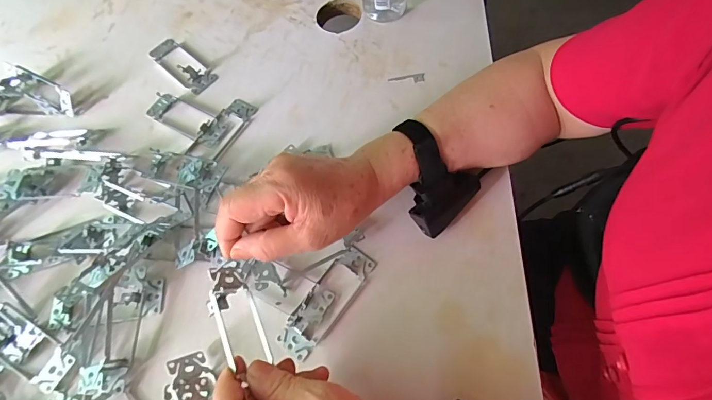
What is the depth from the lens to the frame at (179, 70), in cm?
50.6
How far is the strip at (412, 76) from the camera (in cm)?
47.9
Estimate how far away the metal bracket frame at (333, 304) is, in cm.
36.6
